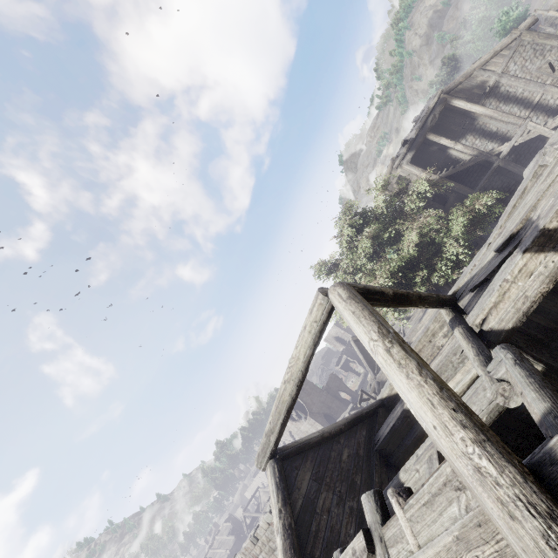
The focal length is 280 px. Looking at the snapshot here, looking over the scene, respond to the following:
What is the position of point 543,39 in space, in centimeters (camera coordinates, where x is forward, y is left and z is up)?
(1733, -1643, 1486)

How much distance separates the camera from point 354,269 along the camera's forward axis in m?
17.8

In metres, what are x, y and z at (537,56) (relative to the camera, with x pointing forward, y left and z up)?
(17.70, -16.40, 14.13)

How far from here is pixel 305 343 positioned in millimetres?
5520

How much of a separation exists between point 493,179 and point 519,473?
24030 millimetres

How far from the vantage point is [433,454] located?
5.14 metres

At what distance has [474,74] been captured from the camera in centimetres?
1912

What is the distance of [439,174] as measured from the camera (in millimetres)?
19453

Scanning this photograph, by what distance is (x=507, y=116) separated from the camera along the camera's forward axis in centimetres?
1725

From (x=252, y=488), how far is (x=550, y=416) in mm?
82192

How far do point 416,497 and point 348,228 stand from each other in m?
14.1

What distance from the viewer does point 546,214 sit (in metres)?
5.67

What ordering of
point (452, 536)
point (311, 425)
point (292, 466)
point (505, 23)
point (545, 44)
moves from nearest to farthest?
1. point (452, 536)
2. point (292, 466)
3. point (545, 44)
4. point (311, 425)
5. point (505, 23)

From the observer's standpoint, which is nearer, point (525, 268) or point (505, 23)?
point (525, 268)

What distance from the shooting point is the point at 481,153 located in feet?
59.6

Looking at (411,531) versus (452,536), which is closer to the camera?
(452,536)

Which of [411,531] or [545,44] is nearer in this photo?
[411,531]

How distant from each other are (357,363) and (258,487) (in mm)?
30409

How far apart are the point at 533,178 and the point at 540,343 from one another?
473cm

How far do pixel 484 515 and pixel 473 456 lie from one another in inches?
25.7

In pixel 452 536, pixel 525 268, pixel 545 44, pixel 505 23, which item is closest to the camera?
pixel 452 536

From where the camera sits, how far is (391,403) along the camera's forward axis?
10008 millimetres

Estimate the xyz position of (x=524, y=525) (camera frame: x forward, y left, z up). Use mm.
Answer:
(1851, -1628, -1634)
